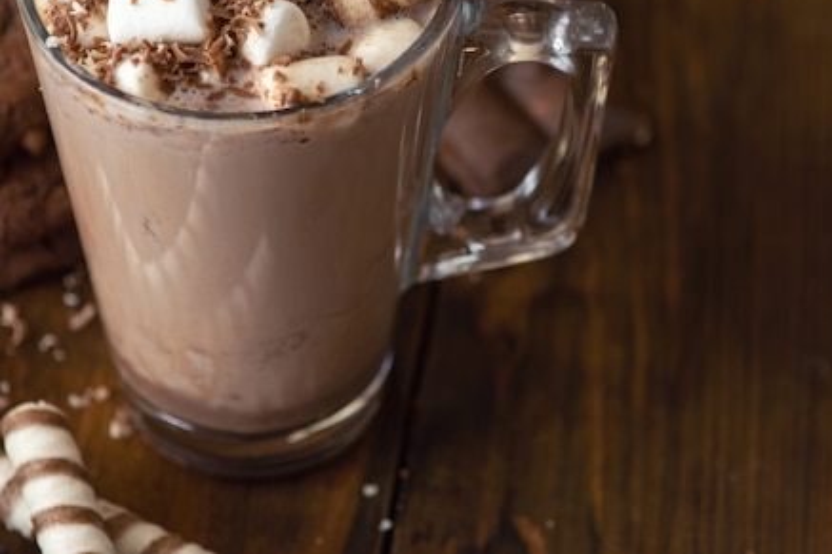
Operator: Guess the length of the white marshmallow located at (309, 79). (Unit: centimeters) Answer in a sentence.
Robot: Taking its longest dimension, the white marshmallow located at (309, 79) measures about 1.8 cm.
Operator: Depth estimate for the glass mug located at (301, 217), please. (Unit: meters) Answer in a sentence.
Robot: Relative to the camera, the glass mug located at (301, 217) sits at a depth of 0.473 m.
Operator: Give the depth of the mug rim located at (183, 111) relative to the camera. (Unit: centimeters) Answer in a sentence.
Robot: The range from the camera to the mug rim located at (183, 111) is 44.2 cm.
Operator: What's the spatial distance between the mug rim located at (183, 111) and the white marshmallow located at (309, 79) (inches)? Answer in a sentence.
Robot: The straight-line distance between the mug rim located at (183, 111) and the white marshmallow located at (309, 79) is 0.9 in.
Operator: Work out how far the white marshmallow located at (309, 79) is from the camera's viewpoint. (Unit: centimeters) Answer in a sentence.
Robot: In camera coordinates, the white marshmallow located at (309, 79) has a depth of 44.6 cm.
